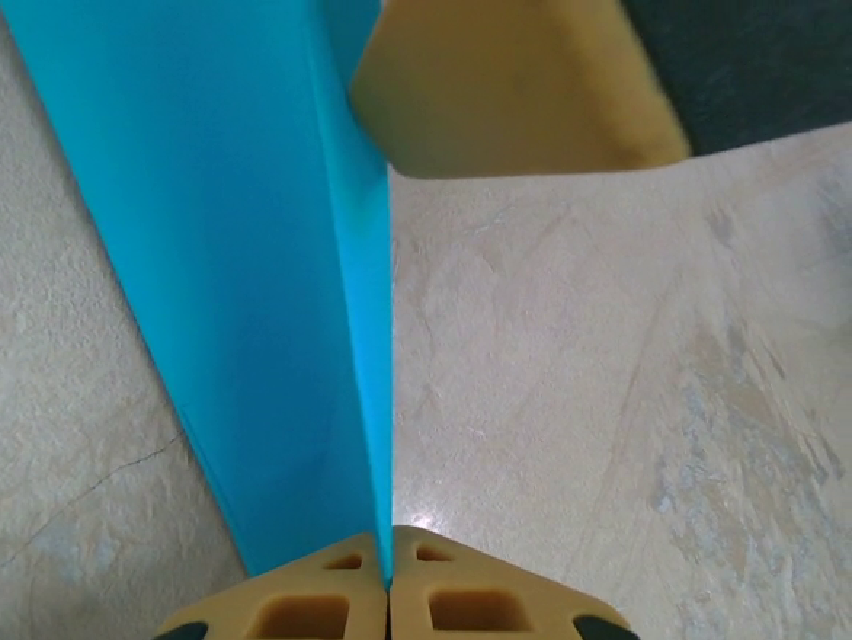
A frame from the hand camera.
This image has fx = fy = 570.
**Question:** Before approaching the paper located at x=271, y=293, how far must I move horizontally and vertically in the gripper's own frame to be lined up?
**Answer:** 20 mm to the left, 37 mm up

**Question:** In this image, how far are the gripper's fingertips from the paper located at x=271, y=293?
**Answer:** 48 mm

